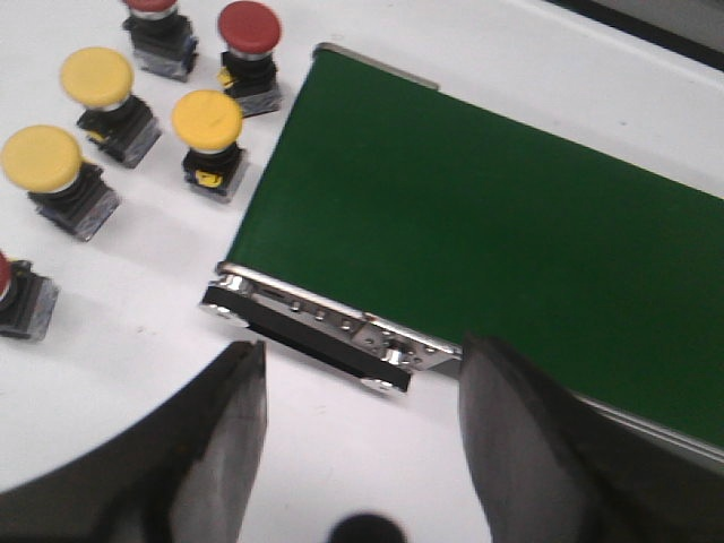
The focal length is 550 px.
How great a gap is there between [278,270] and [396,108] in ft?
0.408

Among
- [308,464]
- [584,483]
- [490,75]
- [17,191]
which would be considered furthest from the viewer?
[490,75]

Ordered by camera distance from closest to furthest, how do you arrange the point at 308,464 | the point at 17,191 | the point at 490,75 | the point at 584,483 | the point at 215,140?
the point at 584,483
the point at 215,140
the point at 308,464
the point at 17,191
the point at 490,75

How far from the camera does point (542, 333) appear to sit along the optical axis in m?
0.301

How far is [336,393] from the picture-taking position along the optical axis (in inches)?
13.43

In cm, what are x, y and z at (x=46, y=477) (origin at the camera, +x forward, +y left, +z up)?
(6.9, 3.9, -2.8)

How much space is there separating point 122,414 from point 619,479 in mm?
309

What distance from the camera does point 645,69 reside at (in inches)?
18.50

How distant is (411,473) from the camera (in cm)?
33.3

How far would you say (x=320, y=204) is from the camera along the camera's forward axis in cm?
30.6

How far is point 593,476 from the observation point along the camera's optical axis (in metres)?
0.069

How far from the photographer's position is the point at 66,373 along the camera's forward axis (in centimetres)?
32.1

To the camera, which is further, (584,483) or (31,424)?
(31,424)

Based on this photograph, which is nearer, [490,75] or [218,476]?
[218,476]

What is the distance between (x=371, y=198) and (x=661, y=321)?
17.7 centimetres

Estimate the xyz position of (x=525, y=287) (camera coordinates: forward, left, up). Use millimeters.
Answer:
(308, -90, -23)

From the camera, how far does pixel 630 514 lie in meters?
0.061

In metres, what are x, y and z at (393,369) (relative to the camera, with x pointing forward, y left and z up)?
(0.304, -0.016, -0.067)

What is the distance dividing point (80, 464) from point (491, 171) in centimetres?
29.1

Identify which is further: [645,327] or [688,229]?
[688,229]

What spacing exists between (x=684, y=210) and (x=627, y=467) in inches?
12.57

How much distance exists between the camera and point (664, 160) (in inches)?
17.31

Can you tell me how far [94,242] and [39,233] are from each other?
0.108ft
